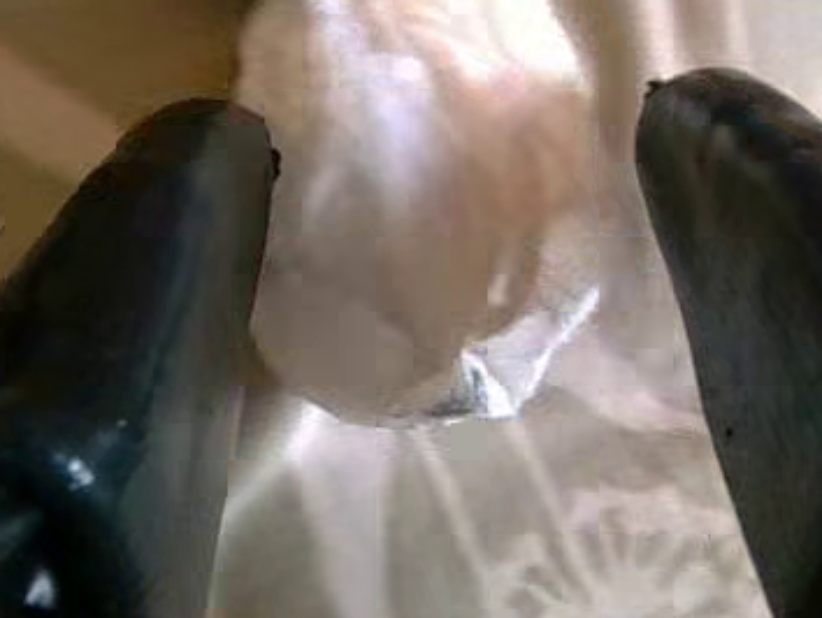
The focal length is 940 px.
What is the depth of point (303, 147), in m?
0.10
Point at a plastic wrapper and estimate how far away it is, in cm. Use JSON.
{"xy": [412, 73], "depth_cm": 9.9}
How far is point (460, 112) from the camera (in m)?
0.10
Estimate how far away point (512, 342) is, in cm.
10.3
